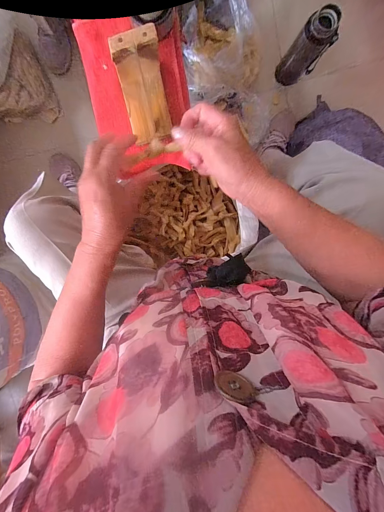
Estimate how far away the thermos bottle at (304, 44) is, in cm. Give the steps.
Edge pixels: (337, 5), (283, 86)
Physical span parallel to the image plane ≈ 24.7 cm
Apparent span = √((337 − 283)² + (86 − 5)²) = 97 px
Focal length ≈ 240 px
Distance = focal length × physical span / apparent span = 240 × 24.7 / 97 = 61.1 cm
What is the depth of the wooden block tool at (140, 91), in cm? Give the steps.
Edge pixels: (130, 29), (160, 138)
Physical span parallel to the image plane ≈ 15.1 cm
Apparent span = √((160 − 130)² + (138 − 29)²) = 113 px
Distance = focal length × physical span / apparent span = 240 × 15.1 / 113 = 32.1 cm
